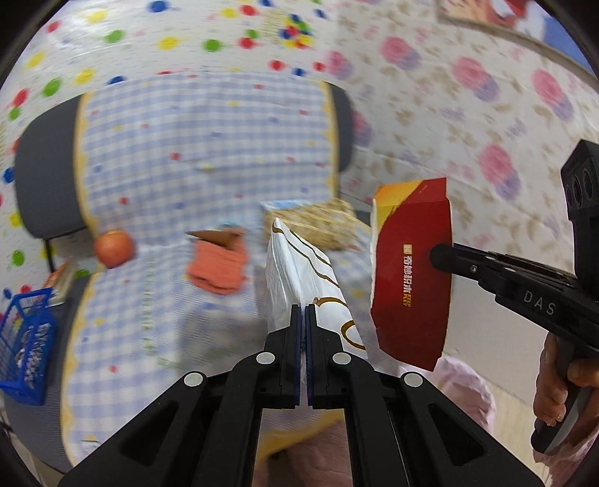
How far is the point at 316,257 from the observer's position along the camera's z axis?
0.185 meters

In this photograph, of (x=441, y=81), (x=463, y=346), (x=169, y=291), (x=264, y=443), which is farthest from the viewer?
(x=463, y=346)

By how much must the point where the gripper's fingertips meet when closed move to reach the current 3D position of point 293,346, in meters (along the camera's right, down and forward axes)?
(-0.003, 0.002, -0.042)

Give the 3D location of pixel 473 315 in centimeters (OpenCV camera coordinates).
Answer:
(58.1, 20.6, 60.3)

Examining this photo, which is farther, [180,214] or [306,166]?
[306,166]

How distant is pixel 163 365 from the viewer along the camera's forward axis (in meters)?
0.181

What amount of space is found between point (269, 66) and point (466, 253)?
723 millimetres

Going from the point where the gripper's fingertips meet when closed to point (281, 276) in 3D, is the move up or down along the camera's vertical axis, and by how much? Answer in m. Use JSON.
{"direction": "up", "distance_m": 0.020}

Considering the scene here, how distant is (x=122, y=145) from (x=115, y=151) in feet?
0.057

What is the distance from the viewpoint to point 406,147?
61.5cm

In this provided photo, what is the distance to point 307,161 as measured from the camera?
51.3cm

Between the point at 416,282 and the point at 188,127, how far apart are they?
437 mm

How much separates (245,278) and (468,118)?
2.267 ft

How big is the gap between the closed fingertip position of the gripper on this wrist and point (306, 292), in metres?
0.019

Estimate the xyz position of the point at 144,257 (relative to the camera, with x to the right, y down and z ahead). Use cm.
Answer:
(-28.9, 0.5, 35.4)

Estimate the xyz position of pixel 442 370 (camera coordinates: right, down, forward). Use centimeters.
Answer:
(31.8, 26.0, 40.3)

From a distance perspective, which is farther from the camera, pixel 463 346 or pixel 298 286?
pixel 463 346

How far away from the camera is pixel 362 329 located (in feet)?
0.835

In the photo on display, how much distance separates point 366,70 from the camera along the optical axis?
582 mm

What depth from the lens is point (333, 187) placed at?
22.79 inches

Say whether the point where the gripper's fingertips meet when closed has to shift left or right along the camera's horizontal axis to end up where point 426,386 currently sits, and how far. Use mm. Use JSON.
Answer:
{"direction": "right", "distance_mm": 41}

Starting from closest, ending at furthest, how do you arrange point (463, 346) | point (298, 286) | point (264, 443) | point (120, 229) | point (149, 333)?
point (298, 286) → point (264, 443) → point (149, 333) → point (120, 229) → point (463, 346)

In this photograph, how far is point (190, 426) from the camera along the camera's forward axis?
0.145ft

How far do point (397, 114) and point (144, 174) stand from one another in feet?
2.322

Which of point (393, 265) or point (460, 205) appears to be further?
point (460, 205)

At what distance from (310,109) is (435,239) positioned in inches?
18.61

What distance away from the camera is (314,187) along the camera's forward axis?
551mm
